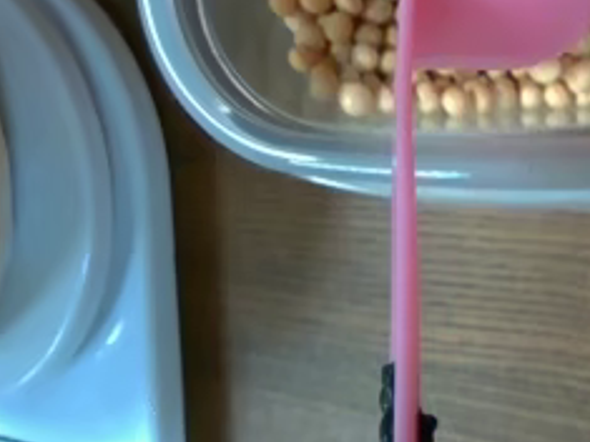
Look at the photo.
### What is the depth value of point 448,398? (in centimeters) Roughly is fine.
~22 cm.

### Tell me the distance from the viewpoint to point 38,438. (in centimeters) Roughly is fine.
~28 cm.

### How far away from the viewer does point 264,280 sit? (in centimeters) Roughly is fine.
~25 cm.

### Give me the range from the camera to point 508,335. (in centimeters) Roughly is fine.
~21 cm.

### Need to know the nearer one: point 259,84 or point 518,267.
Point 259,84.

